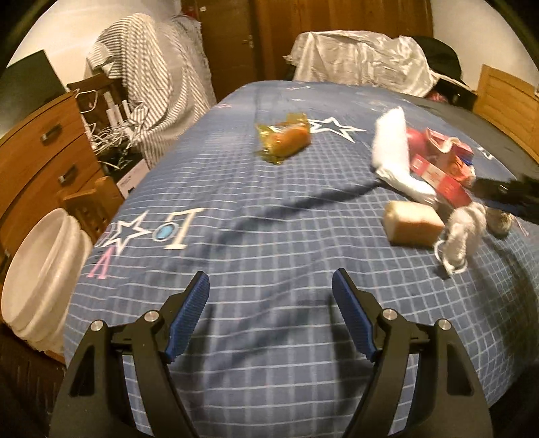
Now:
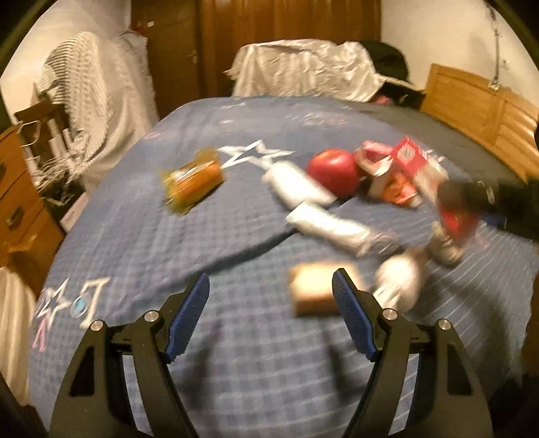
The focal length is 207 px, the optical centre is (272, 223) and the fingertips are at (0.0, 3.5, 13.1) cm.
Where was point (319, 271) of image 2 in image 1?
[413, 207]
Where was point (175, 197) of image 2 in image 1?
[272, 147]
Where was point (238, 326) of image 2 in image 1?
[343, 247]
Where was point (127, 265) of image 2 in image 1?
[224, 198]
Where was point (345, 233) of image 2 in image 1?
[422, 191]
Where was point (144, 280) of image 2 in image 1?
[245, 209]
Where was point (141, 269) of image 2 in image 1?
[241, 201]
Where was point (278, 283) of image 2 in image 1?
[374, 218]
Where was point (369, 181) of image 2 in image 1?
[433, 159]
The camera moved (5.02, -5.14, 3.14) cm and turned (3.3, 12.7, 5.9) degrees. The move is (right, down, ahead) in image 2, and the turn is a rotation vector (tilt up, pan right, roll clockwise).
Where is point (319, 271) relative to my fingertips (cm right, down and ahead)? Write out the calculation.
In image 1: (413, 207)
Lens distortion: too large to triangulate
Depth ≈ 14.5 cm
Right of the camera ≈ 3.5 cm
Down from the camera ≈ 3.5 cm
From the fingertips = (right, down, depth) - fingertips = (3.5, 3.5, 14.5) - (0.0, 3.5, 13.1) = (3.5, 0.0, 1.4) cm
Between the fingers? maybe
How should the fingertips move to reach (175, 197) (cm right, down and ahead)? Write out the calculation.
In image 1: (272, 147)
Lens distortion: too large to triangulate
Depth ≈ 23.8 cm
Right of the camera ≈ -12.2 cm
Down from the camera ≈ -3.2 cm
From the fingertips = (right, down, depth) - fingertips = (-12.2, -3.2, 23.8) - (0.0, 3.5, 13.1) = (-12.2, -6.7, 10.7) cm
Between the fingers? no
